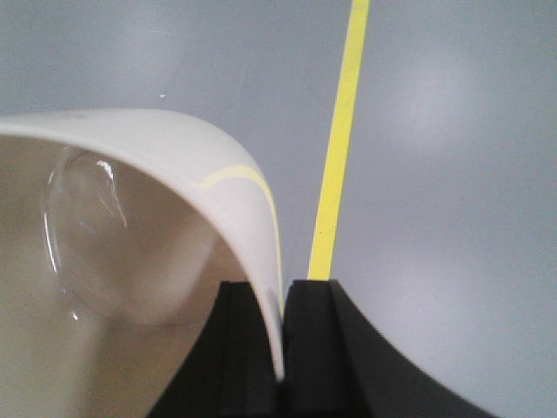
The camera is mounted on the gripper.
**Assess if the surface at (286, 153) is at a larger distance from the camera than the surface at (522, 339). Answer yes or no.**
yes

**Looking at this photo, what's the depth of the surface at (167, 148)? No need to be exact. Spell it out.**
ten centimetres

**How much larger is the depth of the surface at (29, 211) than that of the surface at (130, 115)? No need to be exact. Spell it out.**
five centimetres

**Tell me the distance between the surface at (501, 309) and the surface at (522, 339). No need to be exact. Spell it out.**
eight centimetres

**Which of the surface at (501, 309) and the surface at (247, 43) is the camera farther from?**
the surface at (247, 43)

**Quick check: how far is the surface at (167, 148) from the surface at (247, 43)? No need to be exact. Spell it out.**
one hundred forty-four centimetres

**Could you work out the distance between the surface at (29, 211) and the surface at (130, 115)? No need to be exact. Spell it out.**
eight centimetres

